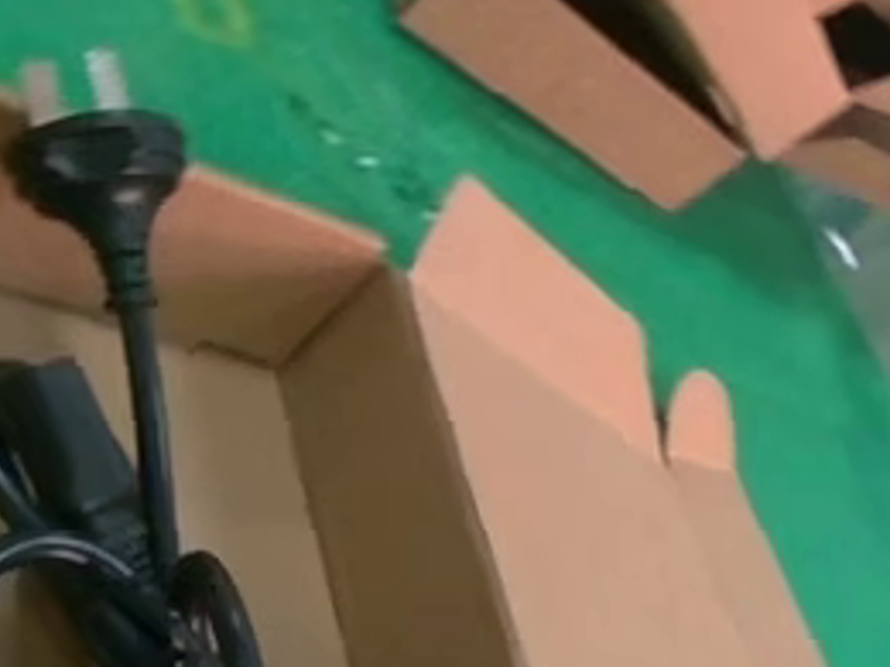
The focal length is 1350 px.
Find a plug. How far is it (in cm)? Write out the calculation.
Pixel: (97, 169)
Opposite edges: (49, 218), (168, 121)
Size in the image = √((168 - 49)² + (218 - 121)²) = 154 px
Real size ≈ 3.3 cm
Distance = focal length × real size / size in the image = 1350 × 3.3 / 154 = 28.9 cm
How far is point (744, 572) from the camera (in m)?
0.513
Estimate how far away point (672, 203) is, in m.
0.678
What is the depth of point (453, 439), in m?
0.345
